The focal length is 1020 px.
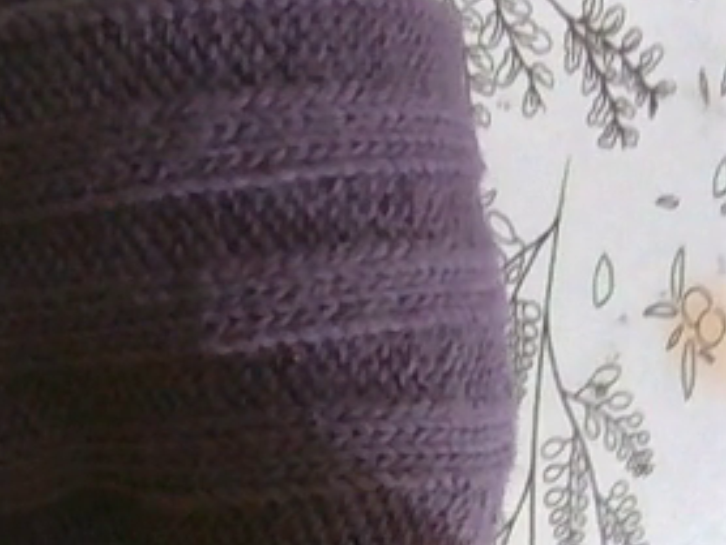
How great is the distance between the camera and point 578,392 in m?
0.133

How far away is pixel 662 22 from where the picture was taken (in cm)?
13.5

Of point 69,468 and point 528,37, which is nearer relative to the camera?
point 69,468

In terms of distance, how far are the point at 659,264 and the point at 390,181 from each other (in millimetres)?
73

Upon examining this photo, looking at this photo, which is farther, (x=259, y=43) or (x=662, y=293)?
(x=662, y=293)

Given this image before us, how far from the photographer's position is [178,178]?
0.072 meters

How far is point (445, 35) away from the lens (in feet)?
0.267

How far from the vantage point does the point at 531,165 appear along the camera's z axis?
0.129 meters

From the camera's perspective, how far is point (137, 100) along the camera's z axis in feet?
0.239

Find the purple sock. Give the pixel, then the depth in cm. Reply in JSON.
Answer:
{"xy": [173, 316], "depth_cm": 7.3}

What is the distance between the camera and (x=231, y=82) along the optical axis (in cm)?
7.2

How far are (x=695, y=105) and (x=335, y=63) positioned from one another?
0.265 feet

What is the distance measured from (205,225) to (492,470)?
1.11 inches

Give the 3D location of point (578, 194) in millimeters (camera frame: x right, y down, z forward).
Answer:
(27, -10, 131)

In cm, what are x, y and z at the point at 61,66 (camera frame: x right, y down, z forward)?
(-2.2, -1.5, 7.4)

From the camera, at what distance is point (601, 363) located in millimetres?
134

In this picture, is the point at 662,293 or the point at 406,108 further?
the point at 662,293
